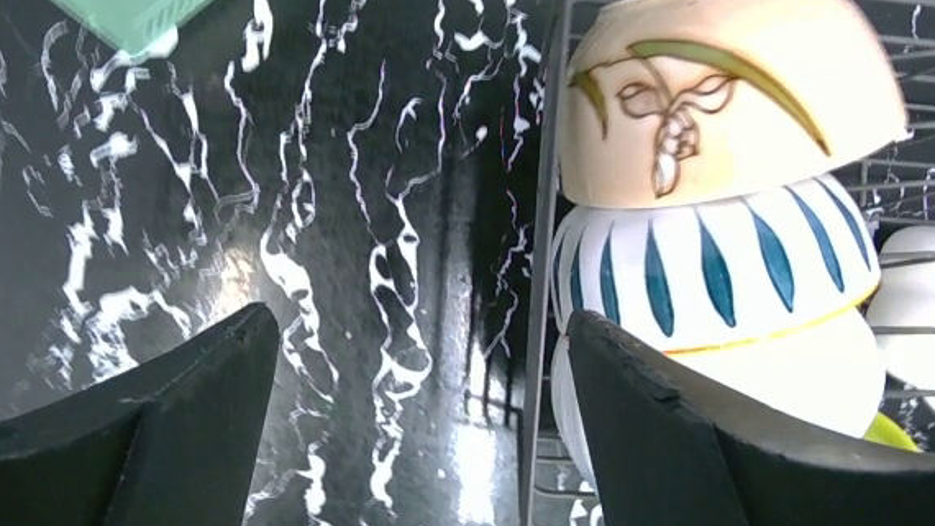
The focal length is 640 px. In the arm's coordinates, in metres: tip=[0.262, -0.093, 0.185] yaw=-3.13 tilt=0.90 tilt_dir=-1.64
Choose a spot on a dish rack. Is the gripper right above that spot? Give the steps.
Dish rack: at (903, 184)
Going straight down, the gripper lands at: (393, 287)
Gap right in the image ≈ 0.281 m
Gap up in the image ≈ 0.059 m
Image right, in the arm's axes = (cos(yaw), sin(yaw)) = (cos(-3.13), sin(-3.13)) = (-1.000, -0.012)
Image up, in the arm's axes = (-sin(yaw), cos(yaw)) = (0.012, -1.000)
Move = gap right * image right + gap up * image up = 0.281 * (-1.000, -0.012) + 0.059 * (0.012, -1.000) = (-0.280, -0.062) m
New position = tip + move = (0.262, -0.093) + (-0.280, -0.062) = (-0.018, -0.155) m
Length of the move = sqrt((-0.280)^2 + (-0.062)^2) = 0.287 m
Lined up (within 0.02 m)? 0.287 >= 0.02, so no
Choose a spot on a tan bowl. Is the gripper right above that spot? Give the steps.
Tan bowl: at (732, 81)
Going straight down, the gripper lands at: (393, 287)
Gap right in the image ≈ 0.091 m
Gap up in the image ≈ 0.067 m
Image right, in the arm's axes = (cos(yaw), sin(yaw)) = (cos(-3.13), sin(-3.13)) = (-1.000, -0.012)
Image up, in the arm's axes = (-sin(yaw), cos(yaw)) = (0.012, -1.000)
Move = gap right * image right + gap up * image up = 0.091 * (-1.000, -0.012) + 0.067 * (0.012, -1.000) = (-0.090, -0.068) m
New position = tip + move = (0.262, -0.093) + (-0.090, -0.068) = (0.172, -0.161) m
Length of the move = sqrt((-0.090)^2 + (-0.068)^2) = 0.113 m
Lined up (within 0.02 m)? 0.113 >= 0.02, so no
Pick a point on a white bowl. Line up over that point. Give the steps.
White bowl: at (724, 272)
Going straight down, the gripper lands at: (393, 287)
Gap right in the image ≈ 0.090 m
Gap up in the image ≈ 0.011 m
Image right, in the arm's axes = (cos(yaw), sin(yaw)) = (cos(-3.13), sin(-3.13)) = (-1.000, -0.012)
Image up, in the arm's axes = (-sin(yaw), cos(yaw)) = (0.012, -1.000)
Move = gap right * image right + gap up * image up = 0.090 * (-1.000, -0.012) + 0.011 * (0.012, -1.000) = (-0.090, -0.012) m
New position = tip + move = (0.262, -0.093) + (-0.090, -0.012) = (0.172, -0.105) m
Length of the move = sqrt((-0.090)^2 + (-0.012)^2) = 0.091 m
Lined up to begin with (within 0.02 m)? 0.091 >= 0.02, so no
